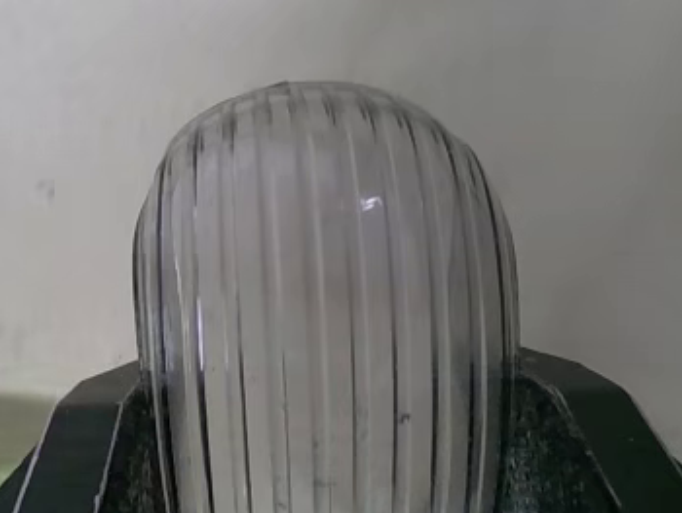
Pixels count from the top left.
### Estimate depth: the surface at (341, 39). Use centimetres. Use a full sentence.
The distance from the camera to the surface at (341, 39) is 12.2 cm.

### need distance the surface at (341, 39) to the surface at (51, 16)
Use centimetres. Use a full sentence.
The distance separating the surface at (341, 39) and the surface at (51, 16) is roughly 7.0 cm.

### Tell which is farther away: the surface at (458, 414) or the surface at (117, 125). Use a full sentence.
Checking the surface at (458, 414) against the surface at (117, 125), the farther from the camera turns out to be the surface at (117, 125).

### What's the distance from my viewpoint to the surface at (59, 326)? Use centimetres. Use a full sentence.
The camera sees the surface at (59, 326) at a depth of 14.8 cm.

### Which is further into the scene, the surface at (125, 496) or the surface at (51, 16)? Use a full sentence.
Between the surface at (51, 16) and the surface at (125, 496), the one that lies farther from the camera is the surface at (51, 16).

